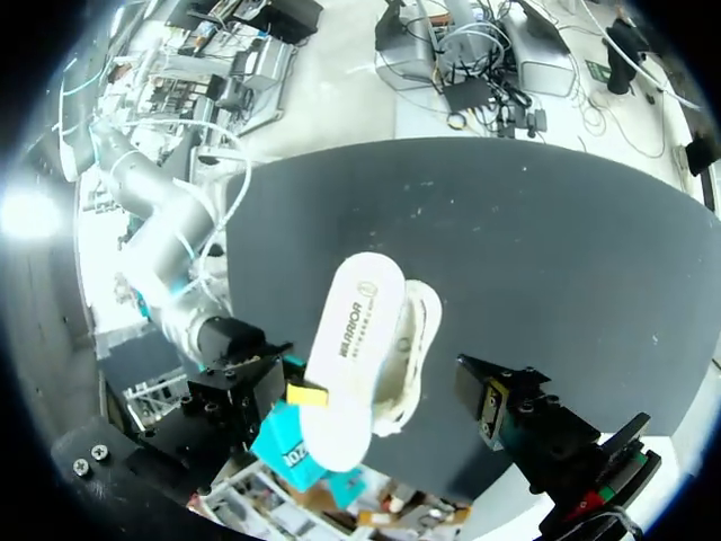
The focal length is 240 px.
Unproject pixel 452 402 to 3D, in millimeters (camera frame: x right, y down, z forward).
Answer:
(129, 192, 312)

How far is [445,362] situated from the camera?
30.9cm

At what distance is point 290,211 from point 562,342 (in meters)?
0.484

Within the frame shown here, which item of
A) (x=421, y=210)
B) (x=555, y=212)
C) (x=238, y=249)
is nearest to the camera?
(x=555, y=212)

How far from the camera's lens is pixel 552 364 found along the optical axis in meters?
0.224

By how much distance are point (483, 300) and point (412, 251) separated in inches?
4.38

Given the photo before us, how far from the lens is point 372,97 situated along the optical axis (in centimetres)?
102.6

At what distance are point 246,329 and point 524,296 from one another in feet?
1.099

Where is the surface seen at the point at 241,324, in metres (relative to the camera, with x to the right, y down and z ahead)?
(-0.158, 0.059, 0.266)

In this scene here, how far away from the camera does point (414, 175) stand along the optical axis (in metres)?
0.287

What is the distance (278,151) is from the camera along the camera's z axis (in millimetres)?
1451

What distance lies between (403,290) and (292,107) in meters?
1.762

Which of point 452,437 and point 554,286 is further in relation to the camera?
point 452,437

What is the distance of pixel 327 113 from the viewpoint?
1191 mm

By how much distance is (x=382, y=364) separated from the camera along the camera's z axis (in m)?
0.188

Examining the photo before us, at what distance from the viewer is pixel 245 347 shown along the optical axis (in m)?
0.244

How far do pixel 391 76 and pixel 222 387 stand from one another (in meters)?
1.075

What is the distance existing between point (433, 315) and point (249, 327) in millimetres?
229

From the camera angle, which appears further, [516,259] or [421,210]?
[421,210]

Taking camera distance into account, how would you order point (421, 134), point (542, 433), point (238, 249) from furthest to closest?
point (421, 134) → point (238, 249) → point (542, 433)

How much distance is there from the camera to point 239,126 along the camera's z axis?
1.554 metres

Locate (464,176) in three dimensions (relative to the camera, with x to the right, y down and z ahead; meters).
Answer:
(0.117, -0.122, 0.253)

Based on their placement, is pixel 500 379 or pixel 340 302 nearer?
pixel 500 379
